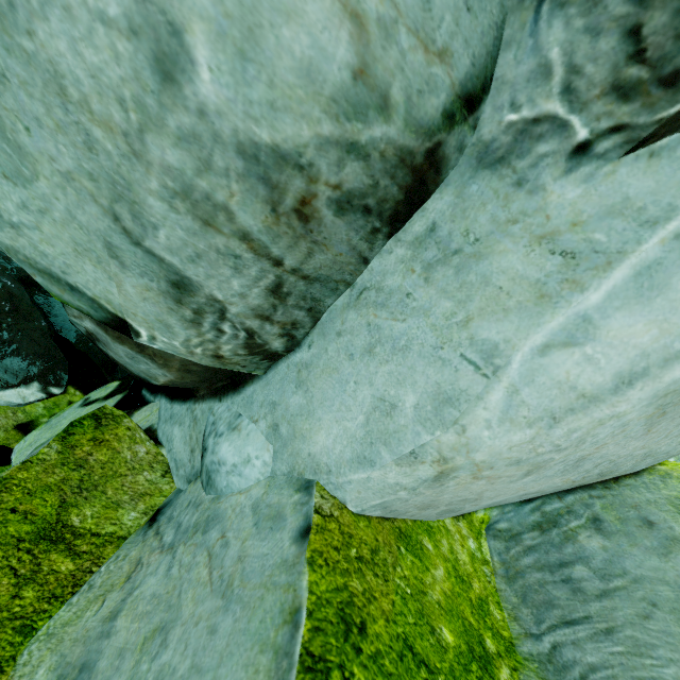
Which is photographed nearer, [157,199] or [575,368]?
[157,199]

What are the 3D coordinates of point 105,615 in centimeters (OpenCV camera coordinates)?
(-76, 89, 110)

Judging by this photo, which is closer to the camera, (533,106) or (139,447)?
(533,106)

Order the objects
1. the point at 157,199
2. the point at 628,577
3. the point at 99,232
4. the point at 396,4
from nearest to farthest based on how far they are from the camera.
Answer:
the point at 396,4 → the point at 157,199 → the point at 99,232 → the point at 628,577

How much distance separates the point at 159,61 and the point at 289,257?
42 cm

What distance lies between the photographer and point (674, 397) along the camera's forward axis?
82 cm

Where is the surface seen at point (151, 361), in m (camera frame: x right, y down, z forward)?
(-0.75, 0.09, 1.35)

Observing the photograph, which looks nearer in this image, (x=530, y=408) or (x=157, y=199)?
(x=157, y=199)

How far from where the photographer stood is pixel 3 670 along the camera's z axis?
3.32ft

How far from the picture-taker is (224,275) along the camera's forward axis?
84 cm

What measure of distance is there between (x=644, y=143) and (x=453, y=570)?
134 centimetres

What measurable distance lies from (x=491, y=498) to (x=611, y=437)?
438 mm

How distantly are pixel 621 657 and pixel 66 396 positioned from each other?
9312 mm

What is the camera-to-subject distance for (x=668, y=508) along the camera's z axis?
1232 millimetres

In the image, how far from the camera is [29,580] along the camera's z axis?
1.21 metres

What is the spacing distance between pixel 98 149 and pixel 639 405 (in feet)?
4.19

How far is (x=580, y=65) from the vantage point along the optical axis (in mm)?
649

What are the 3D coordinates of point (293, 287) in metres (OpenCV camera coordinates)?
(-0.13, -0.14, 0.93)

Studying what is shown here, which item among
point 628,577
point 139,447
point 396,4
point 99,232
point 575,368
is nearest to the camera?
point 396,4

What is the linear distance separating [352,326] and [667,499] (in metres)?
1.35

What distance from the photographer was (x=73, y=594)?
4.03ft

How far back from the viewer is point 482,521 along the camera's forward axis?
5.01ft

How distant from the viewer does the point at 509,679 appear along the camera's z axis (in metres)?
1.03
